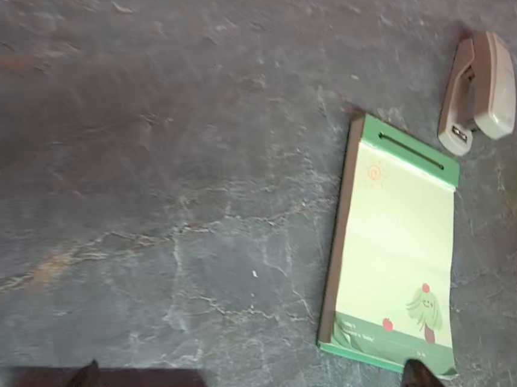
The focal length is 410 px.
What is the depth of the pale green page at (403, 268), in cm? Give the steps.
Actual size ~ 12.5 cm
Opposite edges: (391, 365), (416, 168)
Size in the image = sqrt((416 - 391)**2 + (365 - 168)**2) = 199 px
Depth = focal length * actual size / size in the image = 410 * 12.5 / 199 = 25.8 cm
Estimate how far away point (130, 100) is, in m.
0.232
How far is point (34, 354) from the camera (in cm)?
18.4
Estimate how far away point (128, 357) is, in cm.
20.0
